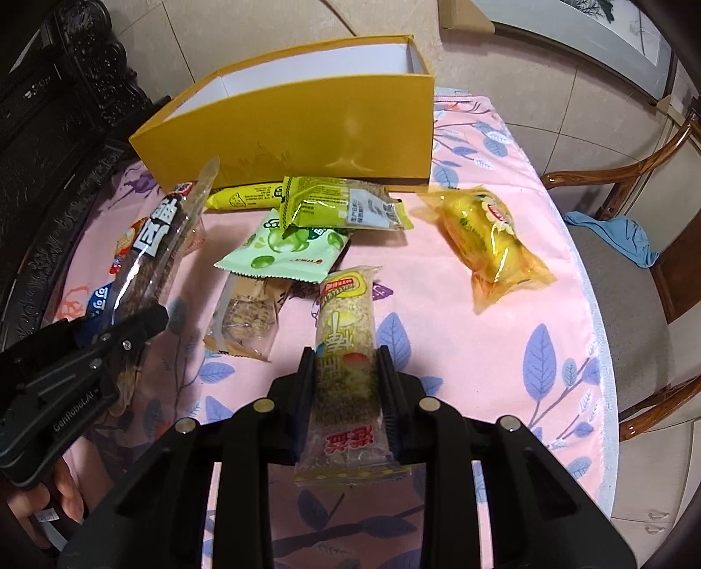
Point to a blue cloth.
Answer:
(614, 232)

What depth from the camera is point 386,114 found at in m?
0.174

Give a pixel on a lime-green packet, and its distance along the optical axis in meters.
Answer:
(342, 206), 0.186 meters

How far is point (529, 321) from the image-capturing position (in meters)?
0.168

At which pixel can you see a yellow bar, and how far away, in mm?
[246,197], 244 mm

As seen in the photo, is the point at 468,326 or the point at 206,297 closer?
the point at 468,326

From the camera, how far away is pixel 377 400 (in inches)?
3.84

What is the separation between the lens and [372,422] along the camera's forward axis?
9.0 centimetres

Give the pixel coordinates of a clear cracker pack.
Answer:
(246, 320)

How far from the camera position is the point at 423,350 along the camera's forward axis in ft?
0.566

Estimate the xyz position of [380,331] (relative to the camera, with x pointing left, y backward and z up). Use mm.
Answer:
(-23, -183, -31)

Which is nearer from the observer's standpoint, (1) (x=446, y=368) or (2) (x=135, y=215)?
(1) (x=446, y=368)

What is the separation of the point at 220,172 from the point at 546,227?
1.085ft

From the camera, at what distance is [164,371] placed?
187mm

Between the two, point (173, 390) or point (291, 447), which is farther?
point (173, 390)

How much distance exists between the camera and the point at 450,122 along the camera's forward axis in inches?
12.12

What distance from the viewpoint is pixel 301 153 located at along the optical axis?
21.7cm

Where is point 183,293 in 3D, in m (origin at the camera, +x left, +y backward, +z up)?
(0.158, -0.224, -0.006)

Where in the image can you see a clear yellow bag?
(491, 241)

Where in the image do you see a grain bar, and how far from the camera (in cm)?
(346, 333), 12.0 cm

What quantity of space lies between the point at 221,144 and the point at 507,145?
33.6 cm

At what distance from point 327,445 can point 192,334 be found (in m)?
0.172

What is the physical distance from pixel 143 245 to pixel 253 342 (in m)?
0.098
